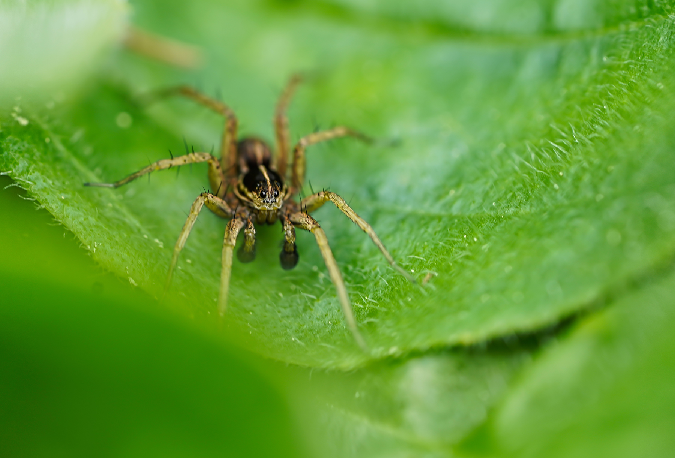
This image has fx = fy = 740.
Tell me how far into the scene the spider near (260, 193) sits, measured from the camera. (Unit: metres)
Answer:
Estimated at 0.037 metres.
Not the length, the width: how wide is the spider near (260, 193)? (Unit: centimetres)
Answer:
It's about 1.6 centimetres across.
